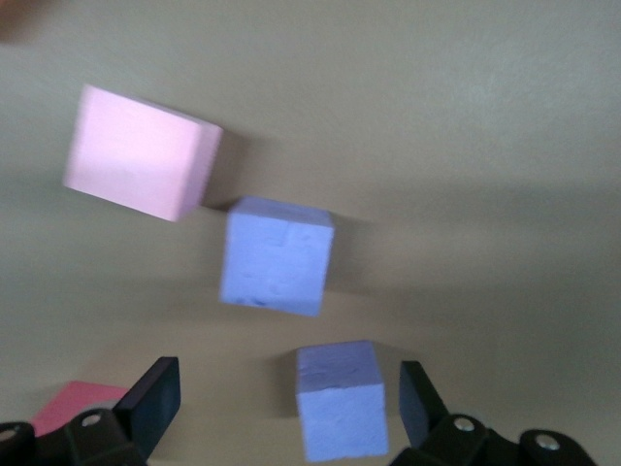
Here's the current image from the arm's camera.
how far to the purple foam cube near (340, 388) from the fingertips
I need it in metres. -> The gap is 0.101 metres.
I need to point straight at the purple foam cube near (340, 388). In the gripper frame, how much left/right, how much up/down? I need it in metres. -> Move 0.028 metres right and 0.047 metres down.
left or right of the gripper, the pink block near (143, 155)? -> For the pink block near (143, 155), it's left.
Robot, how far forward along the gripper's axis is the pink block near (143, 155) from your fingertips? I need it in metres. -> 0.056 metres or so.
